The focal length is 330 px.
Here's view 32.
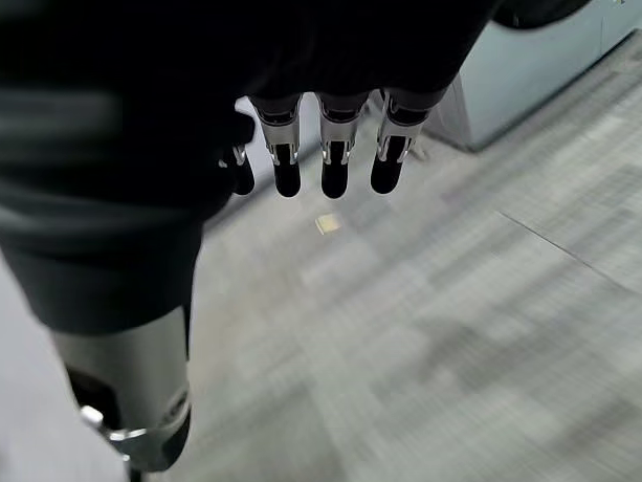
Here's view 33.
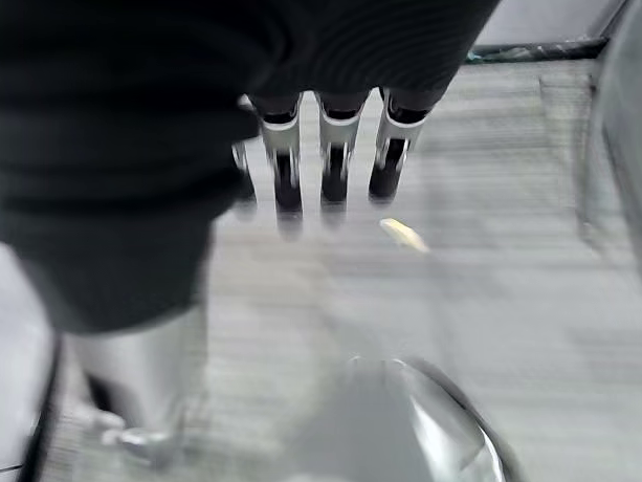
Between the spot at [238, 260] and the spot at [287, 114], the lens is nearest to the spot at [287, 114].
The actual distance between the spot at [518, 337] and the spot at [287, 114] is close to 60.2 centimetres.
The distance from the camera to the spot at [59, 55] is 4.0 centimetres.
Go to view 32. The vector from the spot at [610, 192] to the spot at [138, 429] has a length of 85.5 centimetres.
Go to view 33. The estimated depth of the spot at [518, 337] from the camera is 57.2 centimetres.
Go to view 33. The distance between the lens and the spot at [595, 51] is 71.8 centimetres.
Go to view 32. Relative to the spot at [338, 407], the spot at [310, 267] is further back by 29.1 centimetres.
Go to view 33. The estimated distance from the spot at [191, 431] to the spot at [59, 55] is 67.3 centimetres.
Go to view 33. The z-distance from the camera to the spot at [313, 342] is 60.0 centimetres.
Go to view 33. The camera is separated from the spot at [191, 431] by 56.8 centimetres.
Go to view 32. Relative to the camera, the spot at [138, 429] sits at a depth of 7.2 centimetres.
